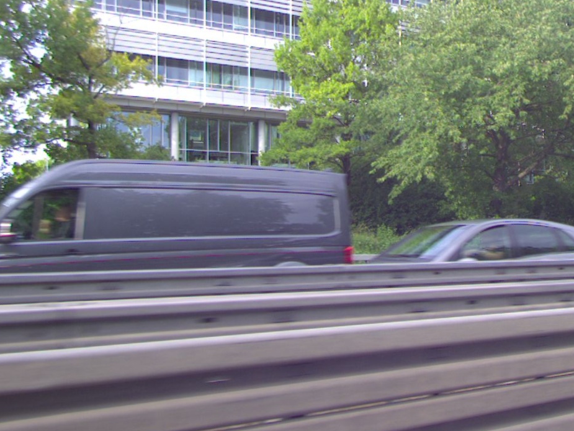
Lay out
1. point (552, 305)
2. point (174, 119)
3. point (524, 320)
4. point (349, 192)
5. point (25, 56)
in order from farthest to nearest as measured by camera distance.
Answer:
point (174, 119) > point (25, 56) > point (349, 192) > point (552, 305) > point (524, 320)

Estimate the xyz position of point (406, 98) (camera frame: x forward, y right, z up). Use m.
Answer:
(19.57, 3.89, 3.66)

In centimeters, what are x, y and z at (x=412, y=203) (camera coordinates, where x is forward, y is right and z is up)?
(2835, 594, 56)

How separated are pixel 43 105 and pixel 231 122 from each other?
62.4 feet

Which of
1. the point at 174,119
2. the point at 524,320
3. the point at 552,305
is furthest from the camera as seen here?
the point at 174,119

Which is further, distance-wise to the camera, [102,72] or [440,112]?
[102,72]

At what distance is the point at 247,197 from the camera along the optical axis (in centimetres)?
994

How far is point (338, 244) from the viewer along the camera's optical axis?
34.3 ft

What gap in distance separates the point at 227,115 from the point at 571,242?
30349 mm

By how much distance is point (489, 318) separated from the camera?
268cm

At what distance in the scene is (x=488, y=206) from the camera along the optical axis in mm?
22055

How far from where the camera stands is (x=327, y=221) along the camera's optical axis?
10428 mm

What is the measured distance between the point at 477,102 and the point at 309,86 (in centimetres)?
890

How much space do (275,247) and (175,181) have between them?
1874mm

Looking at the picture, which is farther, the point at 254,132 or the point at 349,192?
the point at 254,132

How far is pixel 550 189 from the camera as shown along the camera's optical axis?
31252 mm

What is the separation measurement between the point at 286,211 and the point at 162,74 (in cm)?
1991

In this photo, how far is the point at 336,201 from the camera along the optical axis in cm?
1062

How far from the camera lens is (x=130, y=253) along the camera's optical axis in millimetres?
9181

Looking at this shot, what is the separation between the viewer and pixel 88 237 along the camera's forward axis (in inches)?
349

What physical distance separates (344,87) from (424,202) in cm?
750

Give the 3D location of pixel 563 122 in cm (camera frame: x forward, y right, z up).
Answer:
(2160, 1021, 330)

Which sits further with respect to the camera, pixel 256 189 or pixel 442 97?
pixel 442 97
